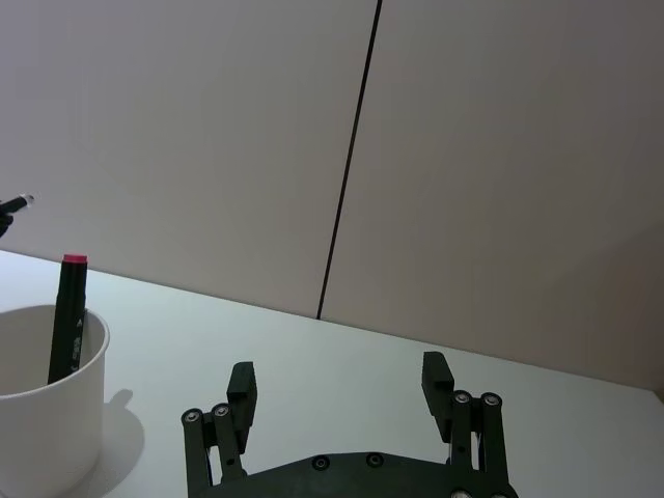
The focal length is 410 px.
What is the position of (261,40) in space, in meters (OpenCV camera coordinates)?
(-0.064, -0.196, 0.382)

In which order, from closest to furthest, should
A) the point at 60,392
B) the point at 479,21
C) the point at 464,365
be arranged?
1. the point at 60,392
2. the point at 479,21
3. the point at 464,365

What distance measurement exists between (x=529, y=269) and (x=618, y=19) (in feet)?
0.80

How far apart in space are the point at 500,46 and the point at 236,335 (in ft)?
1.30

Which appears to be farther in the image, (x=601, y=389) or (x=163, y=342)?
(x=601, y=389)

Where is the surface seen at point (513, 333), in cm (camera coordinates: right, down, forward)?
(22.1, 10.2, 49.2)

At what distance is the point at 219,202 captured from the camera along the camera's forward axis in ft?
1.52

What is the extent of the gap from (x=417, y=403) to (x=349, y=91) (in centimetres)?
32.5

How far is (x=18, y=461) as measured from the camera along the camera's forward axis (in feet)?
0.81

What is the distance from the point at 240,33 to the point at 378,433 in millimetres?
402

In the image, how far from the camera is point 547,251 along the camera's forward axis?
0.44m

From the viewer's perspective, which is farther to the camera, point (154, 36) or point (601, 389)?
point (601, 389)

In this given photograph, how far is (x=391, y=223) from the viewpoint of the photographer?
0.45 meters

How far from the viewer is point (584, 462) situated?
40.7cm

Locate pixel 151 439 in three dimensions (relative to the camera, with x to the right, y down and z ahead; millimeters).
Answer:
(-151, 161, 343)

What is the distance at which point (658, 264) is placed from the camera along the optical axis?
16.86 inches

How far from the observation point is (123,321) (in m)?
0.46

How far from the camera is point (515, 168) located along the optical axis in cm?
40.4

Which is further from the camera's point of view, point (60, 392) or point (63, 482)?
point (63, 482)

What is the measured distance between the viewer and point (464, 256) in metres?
0.45

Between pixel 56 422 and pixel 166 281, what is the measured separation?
286mm

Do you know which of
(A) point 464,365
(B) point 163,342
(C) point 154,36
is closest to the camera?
(C) point 154,36

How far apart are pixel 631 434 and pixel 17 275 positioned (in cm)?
73.2
